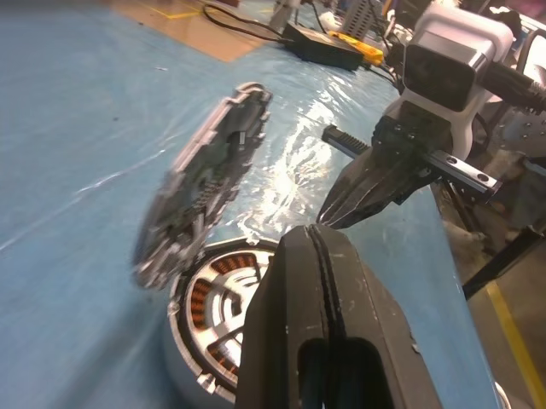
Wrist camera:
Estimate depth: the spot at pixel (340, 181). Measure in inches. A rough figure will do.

8 inches

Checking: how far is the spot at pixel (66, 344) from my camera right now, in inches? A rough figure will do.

6 inches

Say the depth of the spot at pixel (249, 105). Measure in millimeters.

121 millimeters

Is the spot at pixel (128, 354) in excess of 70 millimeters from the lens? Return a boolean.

true

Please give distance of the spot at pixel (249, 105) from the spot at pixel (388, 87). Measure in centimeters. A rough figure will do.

84 centimeters

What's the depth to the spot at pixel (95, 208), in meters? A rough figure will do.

0.22 meters

